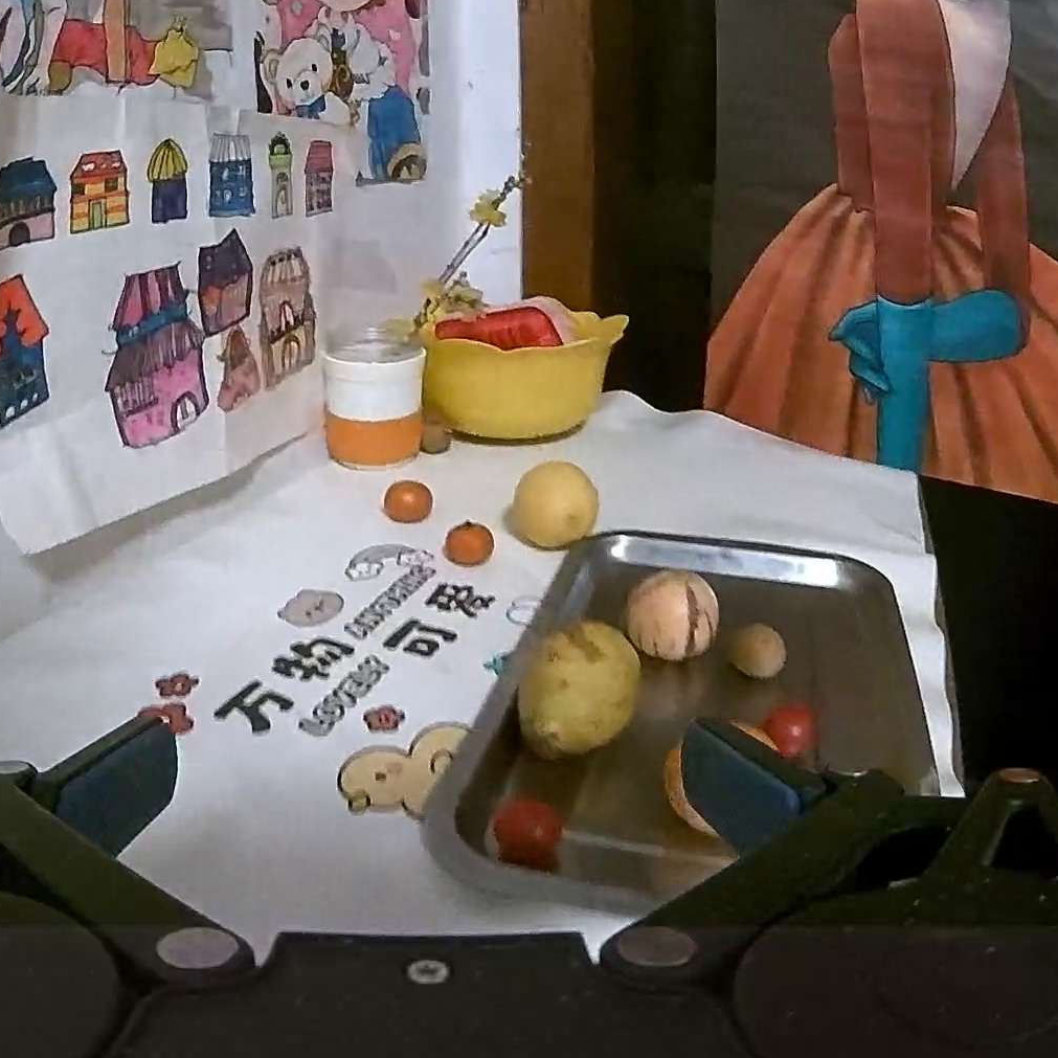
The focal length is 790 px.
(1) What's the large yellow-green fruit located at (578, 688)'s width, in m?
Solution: 0.051 m
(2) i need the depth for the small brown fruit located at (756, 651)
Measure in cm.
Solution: 36.1 cm
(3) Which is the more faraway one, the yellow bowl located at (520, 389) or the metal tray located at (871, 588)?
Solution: the yellow bowl
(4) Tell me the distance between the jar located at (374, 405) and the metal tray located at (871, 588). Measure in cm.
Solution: 38.7 cm
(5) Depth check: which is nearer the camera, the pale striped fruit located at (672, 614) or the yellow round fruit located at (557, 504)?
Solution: the pale striped fruit
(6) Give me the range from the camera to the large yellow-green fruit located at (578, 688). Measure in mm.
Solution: 303 mm
